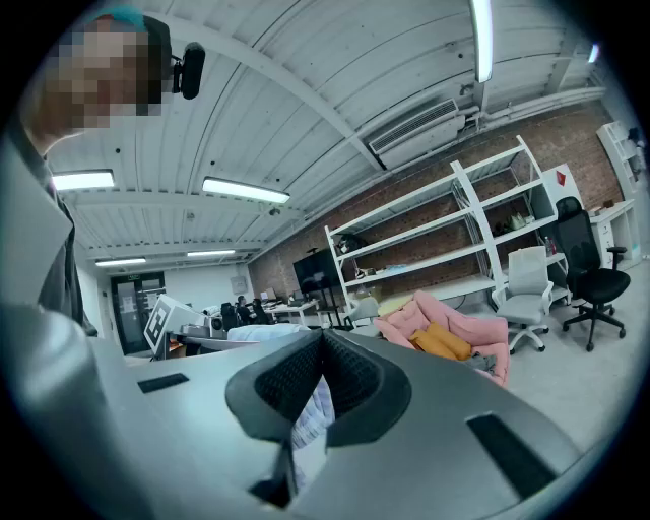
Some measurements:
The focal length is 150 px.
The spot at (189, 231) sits 2.75 meters from the camera.
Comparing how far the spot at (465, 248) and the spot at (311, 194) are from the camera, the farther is the spot at (311, 194).
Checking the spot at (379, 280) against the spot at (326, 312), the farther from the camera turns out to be the spot at (326, 312).
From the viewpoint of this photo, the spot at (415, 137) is 1.56 meters away.
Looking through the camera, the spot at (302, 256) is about 3.86 meters away.
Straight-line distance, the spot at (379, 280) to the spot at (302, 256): 2.02 meters.
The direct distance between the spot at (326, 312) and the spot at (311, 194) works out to 2.48 meters.
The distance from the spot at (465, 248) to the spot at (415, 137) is 1.57 meters.
